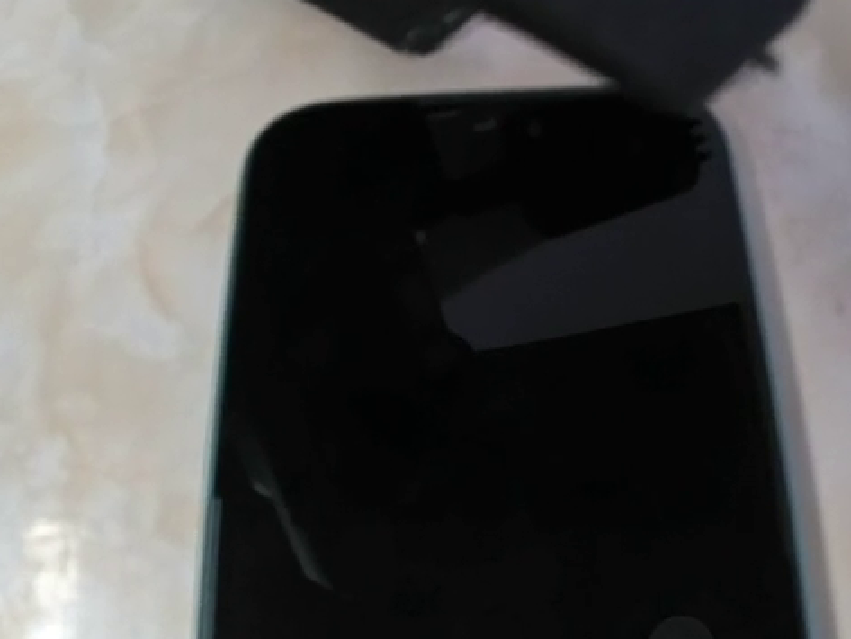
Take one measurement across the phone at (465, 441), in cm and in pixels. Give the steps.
True span ≈ 7.5 cm
Opposite edges: (214, 441), (799, 441)
Span in the image = 799 − 214 = 585 px
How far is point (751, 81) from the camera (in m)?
0.148
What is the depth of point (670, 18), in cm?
5.7
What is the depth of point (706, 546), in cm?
10.5
